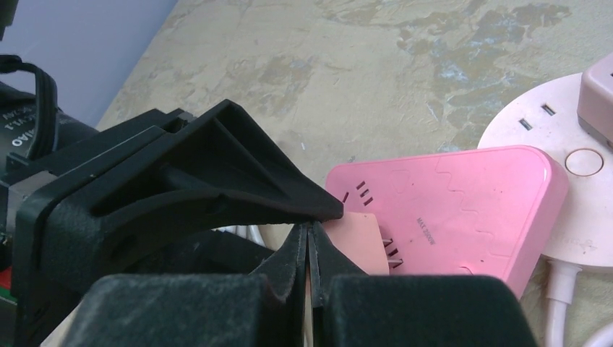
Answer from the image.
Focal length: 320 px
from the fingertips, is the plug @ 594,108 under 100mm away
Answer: No.
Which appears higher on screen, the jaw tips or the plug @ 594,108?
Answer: The plug @ 594,108.
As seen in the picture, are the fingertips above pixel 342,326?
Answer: Yes.
